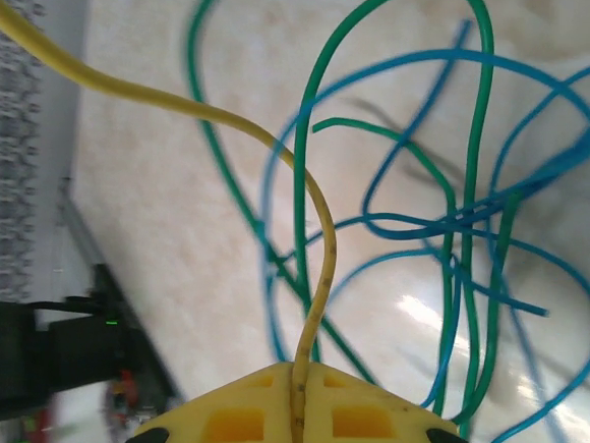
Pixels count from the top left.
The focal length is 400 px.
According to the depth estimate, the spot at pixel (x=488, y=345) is 0.13 m from the camera.
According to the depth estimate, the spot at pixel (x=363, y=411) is 0.07 m from the camera.
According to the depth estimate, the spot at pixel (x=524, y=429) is 0.12 m from the camera.
